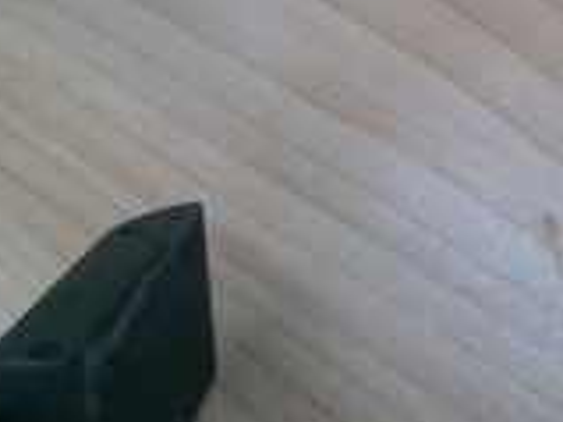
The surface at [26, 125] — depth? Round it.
approx. 5 in
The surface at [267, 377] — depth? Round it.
approx. 4 in
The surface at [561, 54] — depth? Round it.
approx. 5 in
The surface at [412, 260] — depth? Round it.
approx. 4 in
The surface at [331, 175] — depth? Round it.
approx. 5 in
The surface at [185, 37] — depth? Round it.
approx. 5 in
